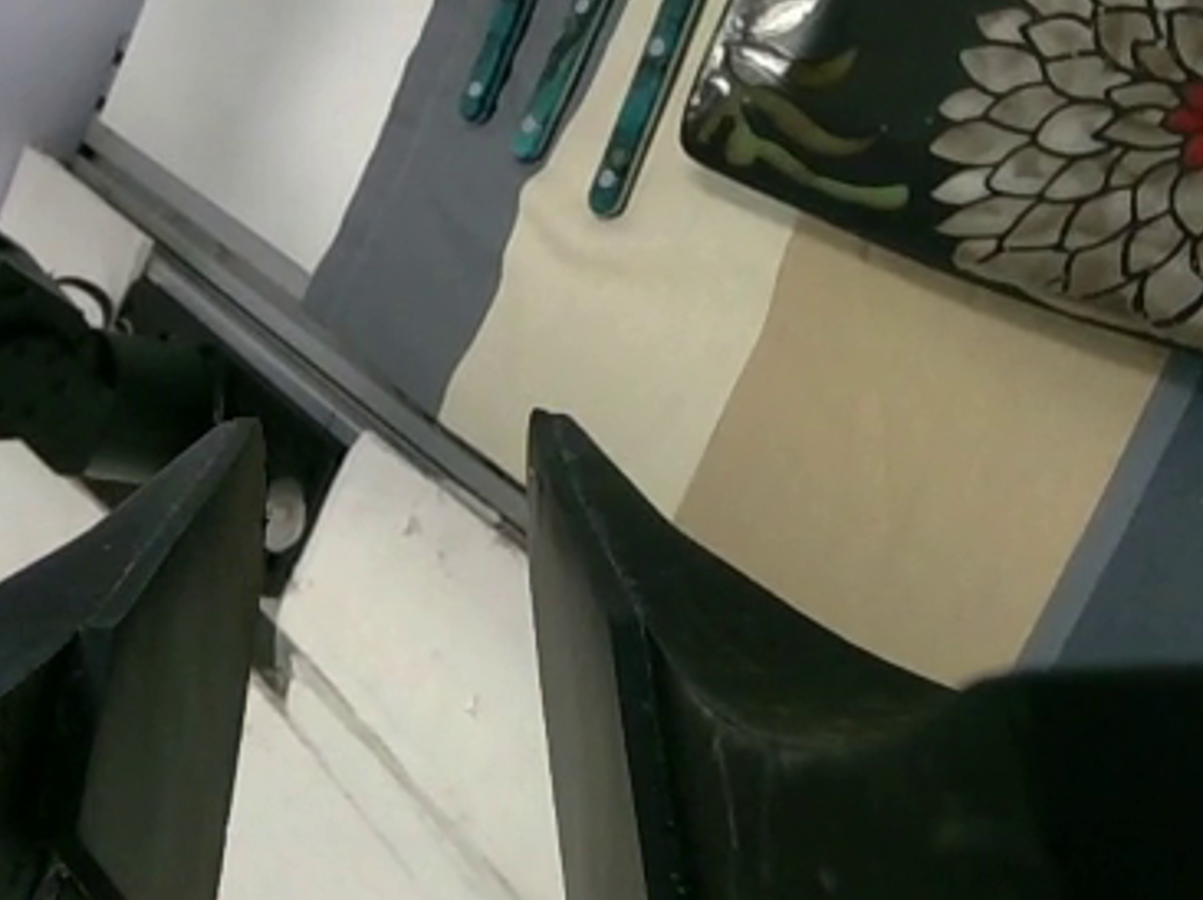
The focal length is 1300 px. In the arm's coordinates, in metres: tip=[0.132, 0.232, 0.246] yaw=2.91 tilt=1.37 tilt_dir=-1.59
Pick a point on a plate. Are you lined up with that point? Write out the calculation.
Plate: pixel (1102, 24)
Spot straight below the gripper: (1133, 628)
Offset right in the picture: about 0.027 m (measured parallel to the ground, though from here the point appears left of the landing spot)
Offset up in the picture: about 0.143 m
Picture right, in the arm's axes = (cos(yaw), sin(yaw)) = (cos(2.91), sin(2.91)) = (-0.973, 0.230)
Picture up, in the arm's axes = (-sin(yaw), cos(yaw)) = (-0.230, -0.973)
Move = offset right * picture right + offset up * picture up = 0.027 * (-0.973, 0.230) + 0.143 * (-0.230, -0.973) = (-0.059, -0.133) m
New position = tip + move = (0.132, 0.232) + (-0.059, -0.133) = (0.073, 0.099) m
Length of the move = sqrt((-0.059)^2 + (-0.133)^2) = 0.145 m
Lined up (within 0.02 m)? 0.145 >= 0.02, so no
